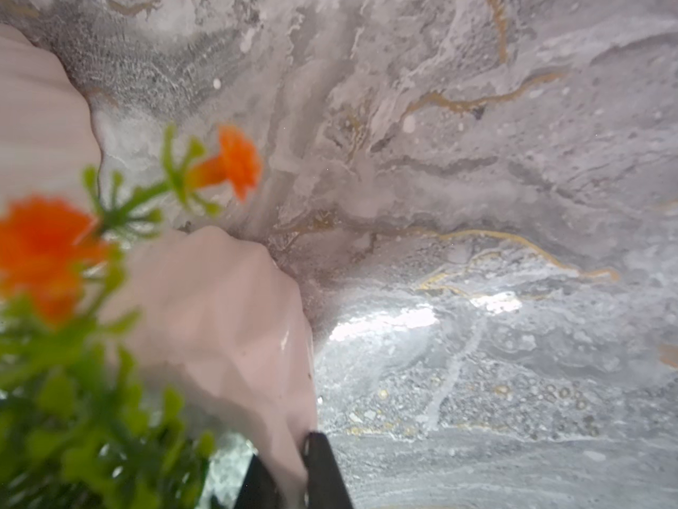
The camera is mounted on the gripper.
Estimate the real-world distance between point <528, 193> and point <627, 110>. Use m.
Around 0.032 m.

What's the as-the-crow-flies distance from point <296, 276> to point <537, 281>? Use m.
Around 0.087 m.

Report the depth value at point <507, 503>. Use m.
Around 0.168 m.

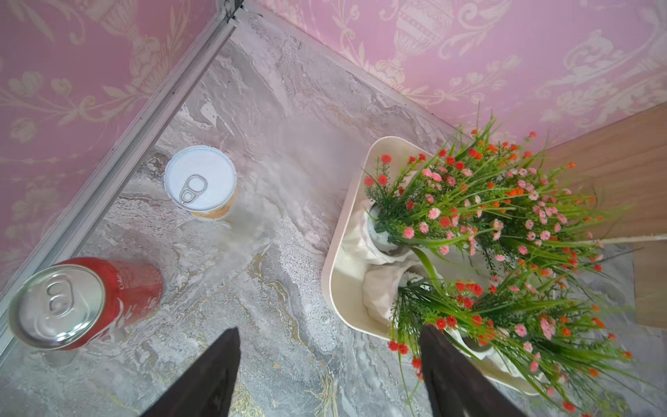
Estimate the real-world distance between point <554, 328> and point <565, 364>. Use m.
Around 0.037 m.

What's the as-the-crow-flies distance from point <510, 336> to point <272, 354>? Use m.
Around 0.277 m.

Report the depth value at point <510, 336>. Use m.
Around 0.249 m.

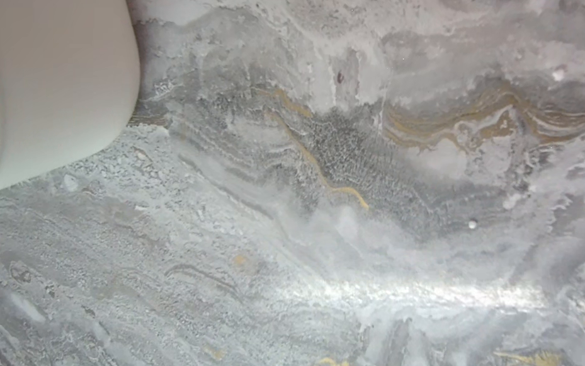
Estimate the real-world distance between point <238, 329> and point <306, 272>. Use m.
Around 0.060 m.

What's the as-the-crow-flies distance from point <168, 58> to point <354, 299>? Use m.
Around 0.142 m.

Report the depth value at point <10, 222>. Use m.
Around 0.317 m.

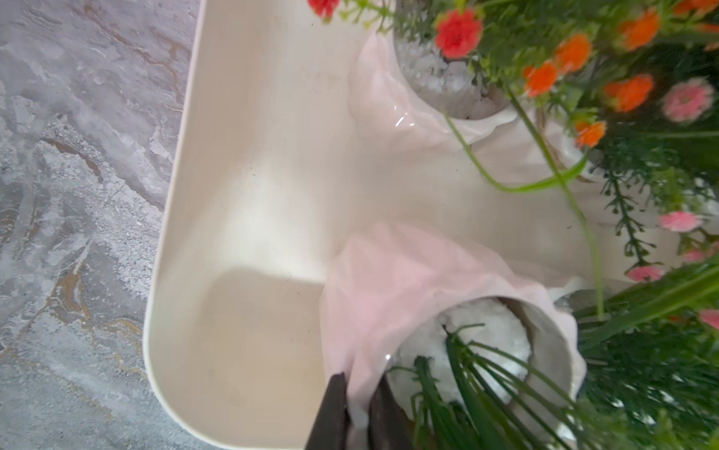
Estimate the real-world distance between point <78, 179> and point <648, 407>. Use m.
Around 0.322 m.

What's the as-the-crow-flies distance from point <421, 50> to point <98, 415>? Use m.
Around 0.291 m.

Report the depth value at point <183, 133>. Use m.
Around 0.115 m.

